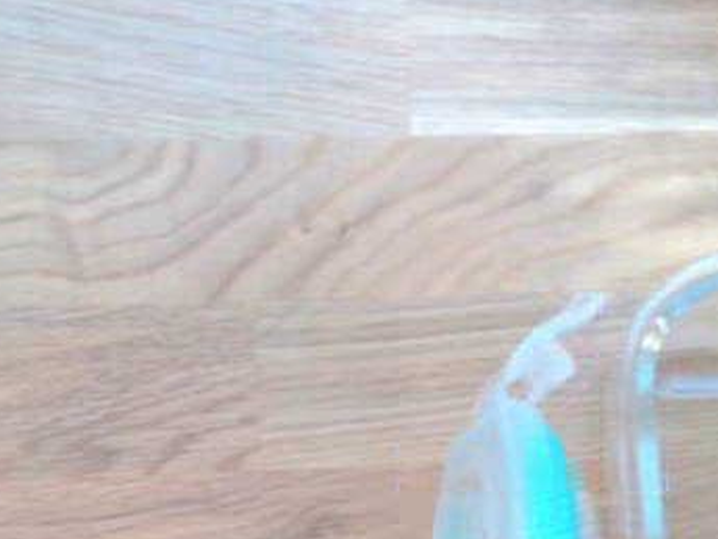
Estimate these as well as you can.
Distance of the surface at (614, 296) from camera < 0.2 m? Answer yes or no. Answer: no
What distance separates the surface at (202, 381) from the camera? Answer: 0.366 m
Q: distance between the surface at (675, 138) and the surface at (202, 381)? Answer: 0.168 m
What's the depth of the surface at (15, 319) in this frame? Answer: 0.361 m
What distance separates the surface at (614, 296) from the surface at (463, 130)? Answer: 0.070 m
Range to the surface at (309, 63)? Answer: 0.393 m
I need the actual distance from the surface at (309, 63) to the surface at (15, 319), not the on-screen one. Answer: 0.120 m
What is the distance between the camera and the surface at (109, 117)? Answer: 0.380 m
